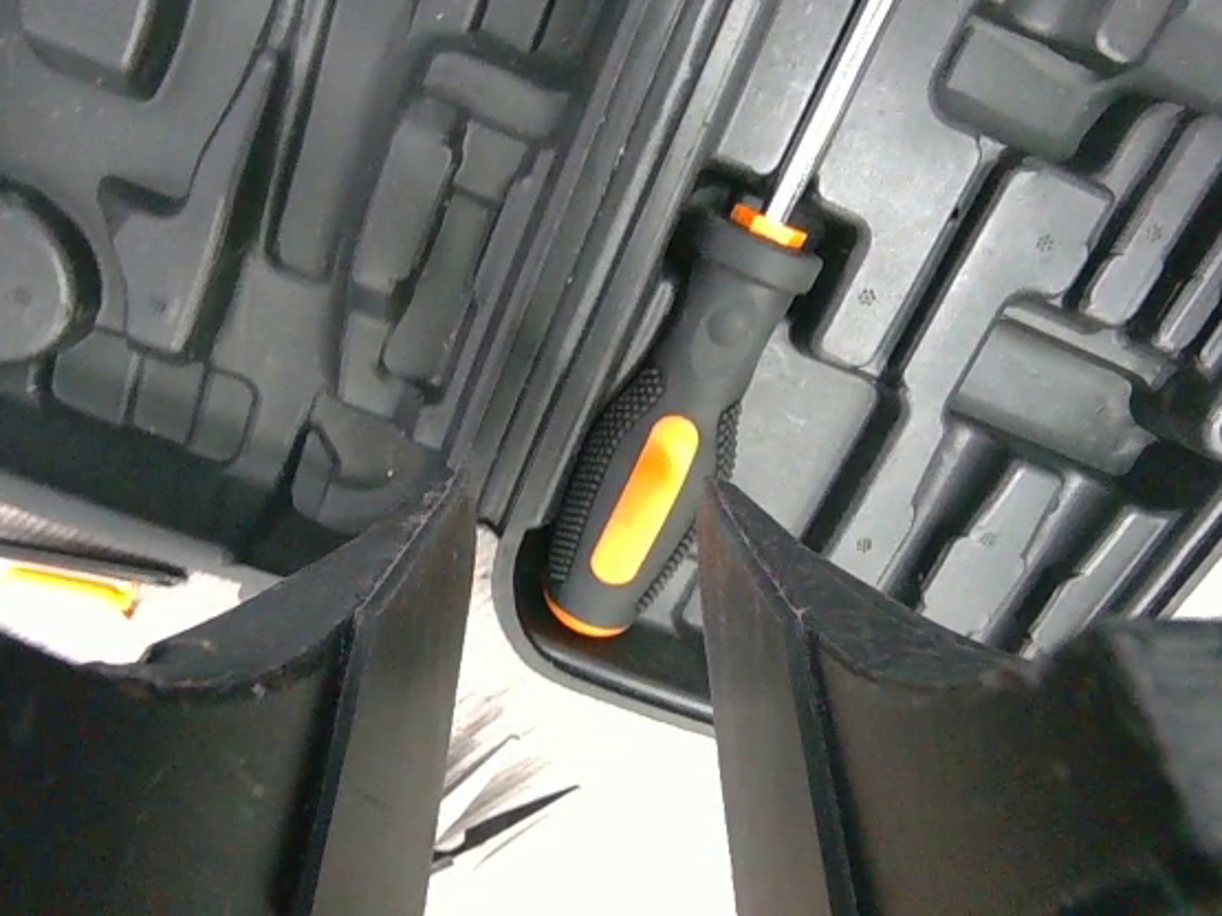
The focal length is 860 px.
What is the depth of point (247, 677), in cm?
6.1
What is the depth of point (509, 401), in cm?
16.5
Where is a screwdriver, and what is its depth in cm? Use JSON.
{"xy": [661, 441], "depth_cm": 16.7}
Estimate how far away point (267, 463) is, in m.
0.193
